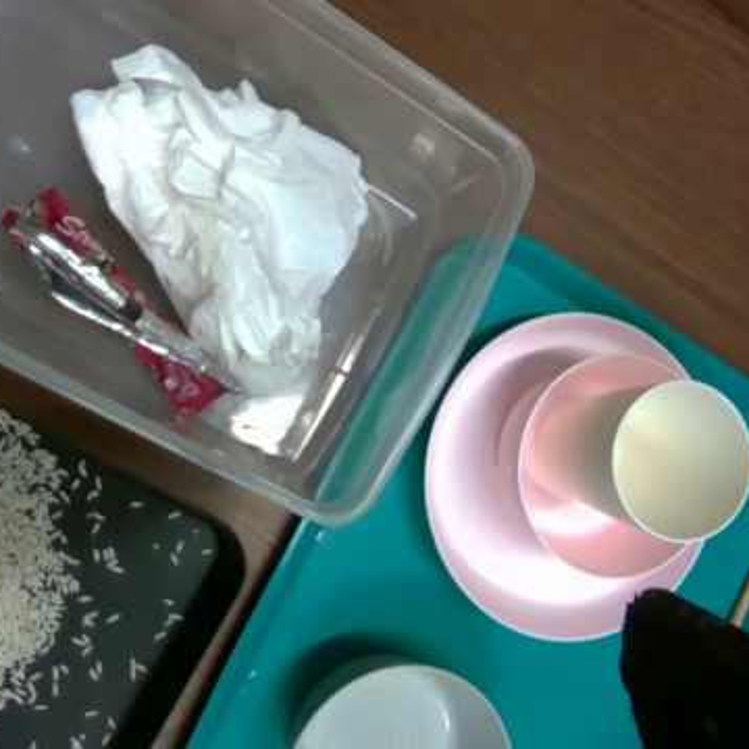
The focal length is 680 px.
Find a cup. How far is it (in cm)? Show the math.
Location: (641, 448)
Endpoints: (612, 517), (672, 382)
Span in pixels = √((672 − 612)² + (517 − 382)²) = 148 px
Real span ≈ 6.9 cm
Depth = focal length × real span / span in pixels = 680 × 6.9 / 148 = 31.7 cm
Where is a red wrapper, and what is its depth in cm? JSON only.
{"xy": [192, 388], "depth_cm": 34.3}
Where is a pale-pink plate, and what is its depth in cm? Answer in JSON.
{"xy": [554, 602], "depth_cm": 39.5}
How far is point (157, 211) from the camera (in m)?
0.316
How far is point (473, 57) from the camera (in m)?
0.397
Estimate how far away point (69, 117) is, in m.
0.345
